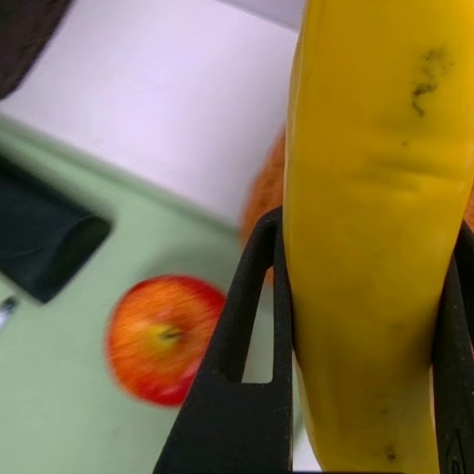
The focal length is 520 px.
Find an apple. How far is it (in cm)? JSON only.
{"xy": [164, 319], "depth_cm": 27.8}
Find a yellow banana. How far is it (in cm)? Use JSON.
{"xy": [412, 14], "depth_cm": 6.9}
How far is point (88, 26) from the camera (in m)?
0.408
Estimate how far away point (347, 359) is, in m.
0.098
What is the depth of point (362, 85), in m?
0.075
